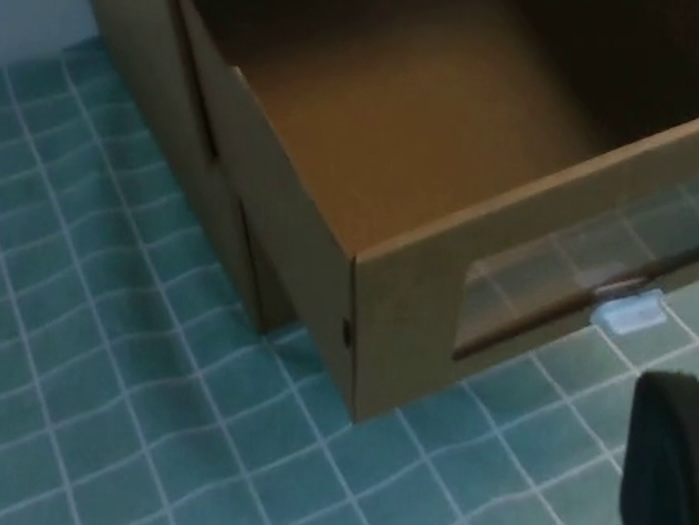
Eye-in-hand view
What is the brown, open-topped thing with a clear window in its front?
A cardboard drawer
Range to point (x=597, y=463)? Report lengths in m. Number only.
0.534
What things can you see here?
An open cardboard drawer, its cardboard housing, a green checked cloth, a dark gripper finger
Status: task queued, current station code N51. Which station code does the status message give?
The status message gives station code N51.
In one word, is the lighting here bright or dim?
Dim
